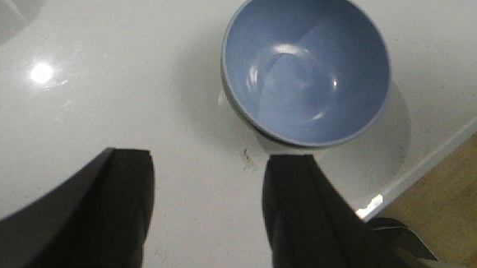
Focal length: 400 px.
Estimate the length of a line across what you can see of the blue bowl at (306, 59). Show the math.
Actual span ≈ 13.1 cm
Edge pixels: (222, 64), (389, 64)
Apparent span = 389 - 222 = 167 px
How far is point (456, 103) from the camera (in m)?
0.37
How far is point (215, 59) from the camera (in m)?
0.39
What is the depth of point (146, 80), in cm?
38.0
